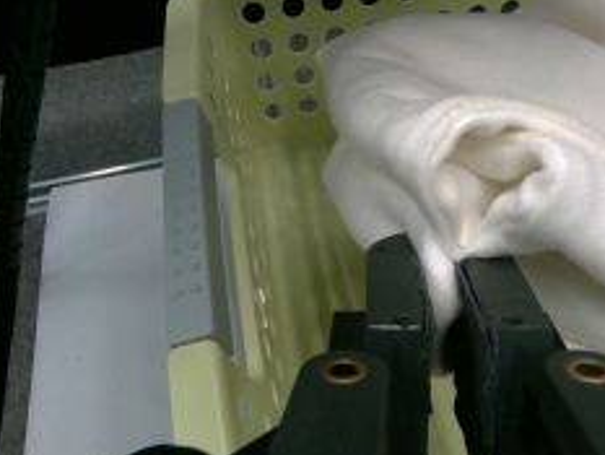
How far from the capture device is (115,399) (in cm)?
21.0

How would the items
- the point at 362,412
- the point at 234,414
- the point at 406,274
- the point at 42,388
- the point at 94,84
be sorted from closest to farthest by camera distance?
1. the point at 362,412
2. the point at 406,274
3. the point at 234,414
4. the point at 42,388
5. the point at 94,84

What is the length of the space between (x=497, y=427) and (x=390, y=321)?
2.2 cm

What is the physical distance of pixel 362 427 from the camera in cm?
6.1

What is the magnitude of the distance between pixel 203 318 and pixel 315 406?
67 mm

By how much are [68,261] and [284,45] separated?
126 millimetres

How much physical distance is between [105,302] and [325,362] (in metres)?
0.18

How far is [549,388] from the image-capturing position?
6.6 cm

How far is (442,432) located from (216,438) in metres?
0.10

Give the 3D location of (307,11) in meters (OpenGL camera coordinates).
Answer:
(0.003, 0.083, -0.223)

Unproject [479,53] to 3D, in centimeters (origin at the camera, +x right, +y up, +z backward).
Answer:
(5.1, 5.0, -15.8)

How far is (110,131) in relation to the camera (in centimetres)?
127.5

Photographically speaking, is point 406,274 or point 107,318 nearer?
point 406,274

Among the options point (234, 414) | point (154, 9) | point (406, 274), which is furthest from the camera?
point (154, 9)

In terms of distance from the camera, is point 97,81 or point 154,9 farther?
point 97,81

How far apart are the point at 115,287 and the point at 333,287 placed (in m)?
0.09

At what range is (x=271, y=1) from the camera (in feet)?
0.72

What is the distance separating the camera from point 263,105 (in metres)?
0.25

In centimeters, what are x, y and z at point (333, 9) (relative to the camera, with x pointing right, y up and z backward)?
(1.3, 8.6, -22.5)

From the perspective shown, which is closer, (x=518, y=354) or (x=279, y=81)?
(x=518, y=354)

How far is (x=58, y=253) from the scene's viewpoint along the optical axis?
0.25 metres

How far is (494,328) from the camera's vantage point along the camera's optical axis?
7.6 centimetres

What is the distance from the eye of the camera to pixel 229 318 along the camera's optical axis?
138 mm
